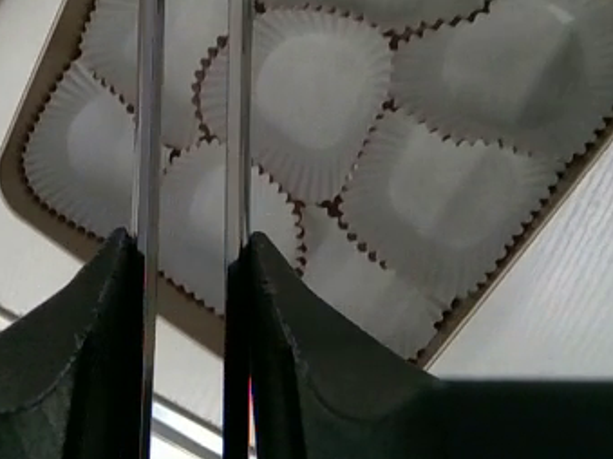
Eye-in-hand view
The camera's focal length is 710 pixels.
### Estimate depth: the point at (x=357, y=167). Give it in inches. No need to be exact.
11 in.

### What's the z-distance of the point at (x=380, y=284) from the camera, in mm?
285 mm or so.

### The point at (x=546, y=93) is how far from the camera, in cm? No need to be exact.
About 26 cm.

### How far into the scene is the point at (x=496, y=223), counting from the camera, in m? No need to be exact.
0.26 m or so.

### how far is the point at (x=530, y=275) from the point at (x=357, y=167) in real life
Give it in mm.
Best guess: 89 mm.

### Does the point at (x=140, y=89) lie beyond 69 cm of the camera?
No

